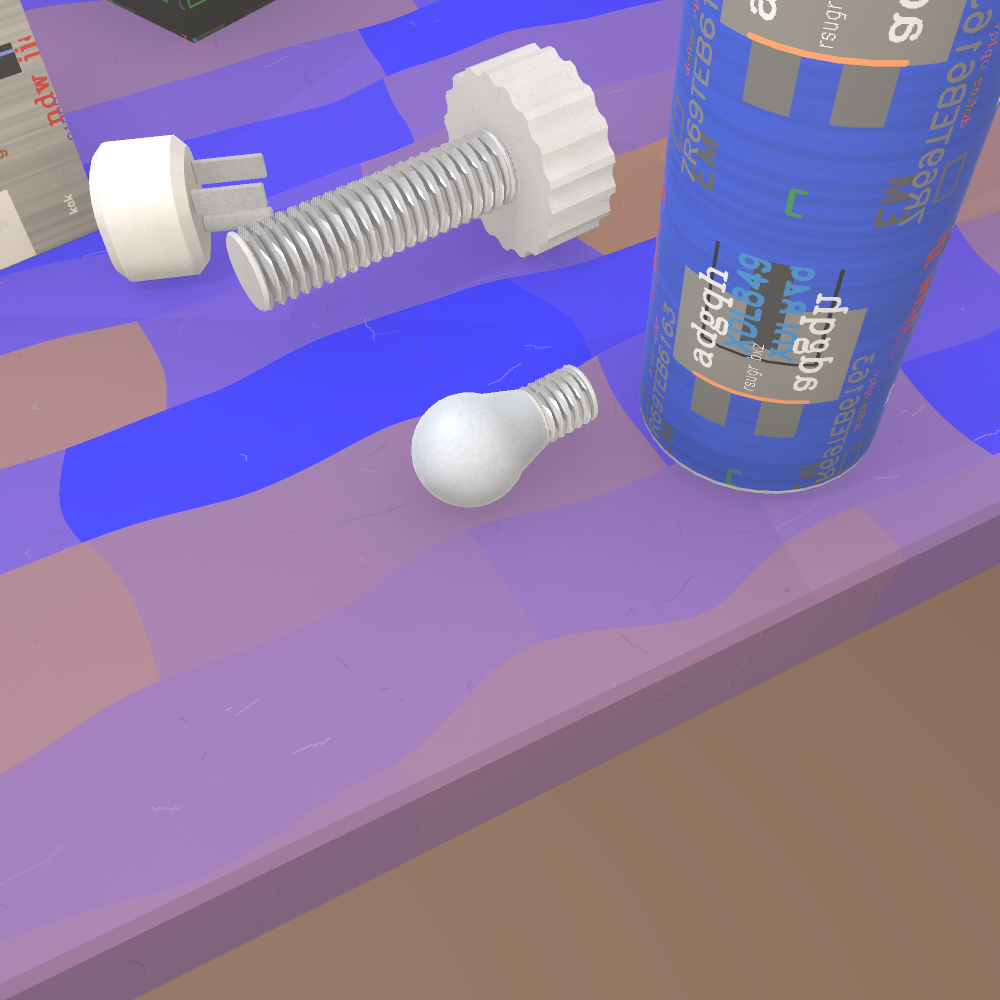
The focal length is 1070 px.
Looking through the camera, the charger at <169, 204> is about 25.7 centimetres away.
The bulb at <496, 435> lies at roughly 21.6 centimetres from the camera.
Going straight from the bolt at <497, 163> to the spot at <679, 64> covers 8.6 centimetres.
